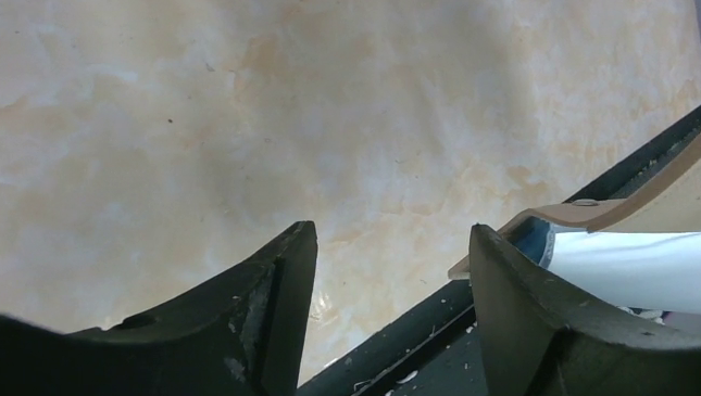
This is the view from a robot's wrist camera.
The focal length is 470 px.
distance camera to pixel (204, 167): 0.238 m
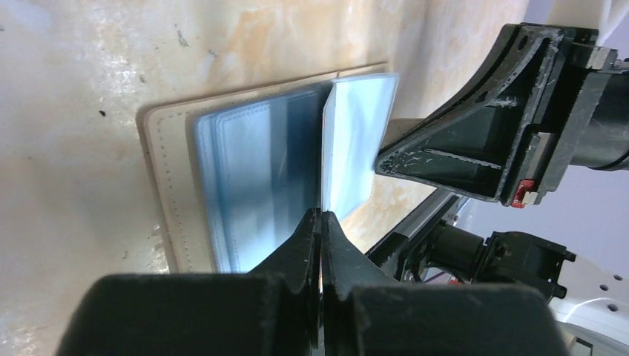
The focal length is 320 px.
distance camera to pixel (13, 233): 0.084 m
